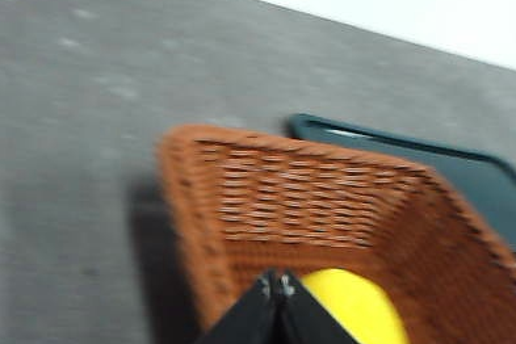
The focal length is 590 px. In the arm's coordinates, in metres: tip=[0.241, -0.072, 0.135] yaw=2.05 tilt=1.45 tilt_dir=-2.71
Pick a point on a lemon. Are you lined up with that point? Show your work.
Lemon: at (361, 321)
Where the gripper would land, going straight down: below the picture
Gap right in the picture: about 0.058 m
Gap up in the picture: about 0.076 m
Picture right, in the arm's axes = (cos(yaw), sin(yaw)) = (cos(2.05), sin(2.05)) = (-0.461, 0.887)
Picture up, in the arm's axes = (-sin(yaw), cos(yaw)) = (-0.887, -0.461)
Move = gap right * picture right + gap up * picture up = 0.058 * (-0.461, 0.887) + 0.076 * (-0.887, -0.461) = (-0.094, 0.016) m
Goal = tip + move = (0.241, -0.072) + (-0.094, 0.016) = (0.147, -0.056) m
Length of the move = sqrt((-0.094)^2 + 0.016^2) = 0.095 m
Lined up (within 0.02 m)? 0.095 >= 0.02, so no
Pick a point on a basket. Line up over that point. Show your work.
Basket: at (294, 210)
Where the gripper would land, going straight down: below the picture
Gap right in the picture: about 0.046 m
Gap up in the picture: about 0.197 m
Picture right, in the arm's axes = (cos(yaw), sin(yaw)) = (cos(2.05), sin(2.05)) = (-0.461, 0.887)
Picture up, in the arm's axes = (-sin(yaw), cos(yaw)) = (-0.887, -0.461)
Move = gap right * picture right + gap up * picture up = 0.046 * (-0.461, 0.887) + 0.197 * (-0.887, -0.461) = (-0.196, -0.050) m
Goal = tip + move = (0.241, -0.072) + (-0.196, -0.050) = (0.045, -0.122) m
Length of the move = sqrt((-0.196)^2 + (-0.050)^2) = 0.202 m
Lined up before moving (within 0.02 m)? 0.202 >= 0.02, so no
